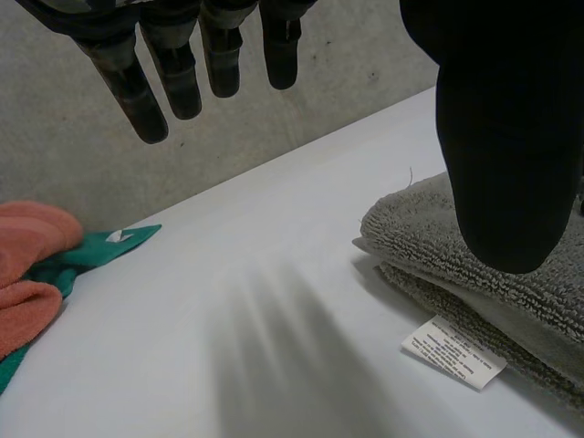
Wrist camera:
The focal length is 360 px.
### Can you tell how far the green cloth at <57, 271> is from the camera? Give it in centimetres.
Approximately 50.1 cm.

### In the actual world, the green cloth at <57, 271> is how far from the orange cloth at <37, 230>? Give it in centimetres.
Approximately 6.6 cm.

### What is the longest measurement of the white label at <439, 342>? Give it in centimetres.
Approximately 4.7 cm.

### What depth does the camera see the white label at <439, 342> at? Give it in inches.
Approximately 8.0 in.

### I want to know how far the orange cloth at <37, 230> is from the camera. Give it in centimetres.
Approximately 47.2 cm.

